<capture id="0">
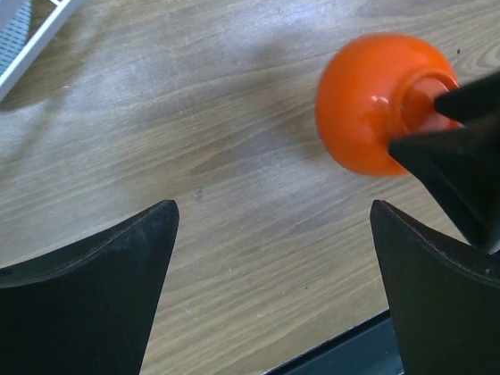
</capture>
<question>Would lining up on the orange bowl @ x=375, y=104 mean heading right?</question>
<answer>yes</answer>
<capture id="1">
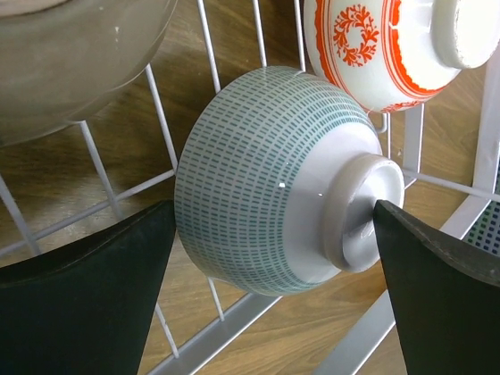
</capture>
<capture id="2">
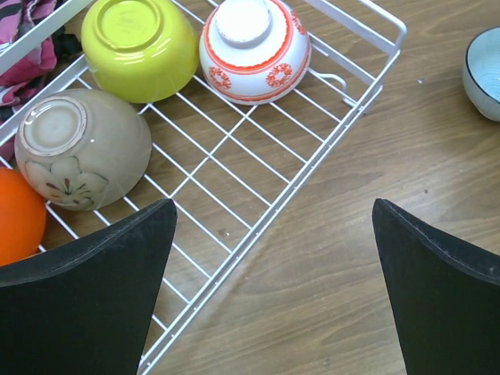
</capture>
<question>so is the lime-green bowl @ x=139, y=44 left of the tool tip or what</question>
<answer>yes</answer>
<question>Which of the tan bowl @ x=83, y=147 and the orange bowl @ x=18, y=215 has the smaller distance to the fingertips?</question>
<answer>the tan bowl</answer>
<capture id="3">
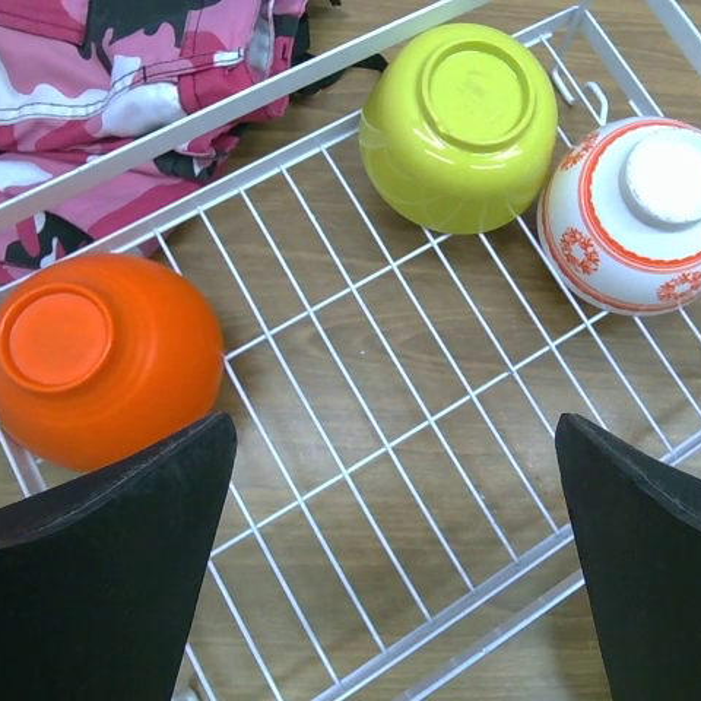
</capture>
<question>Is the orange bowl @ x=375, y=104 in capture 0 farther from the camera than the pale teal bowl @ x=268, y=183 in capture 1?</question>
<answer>yes</answer>
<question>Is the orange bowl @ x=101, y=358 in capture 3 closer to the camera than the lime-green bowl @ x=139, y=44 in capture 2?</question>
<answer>yes</answer>
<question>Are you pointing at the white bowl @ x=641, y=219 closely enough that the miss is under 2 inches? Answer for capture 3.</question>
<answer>no</answer>
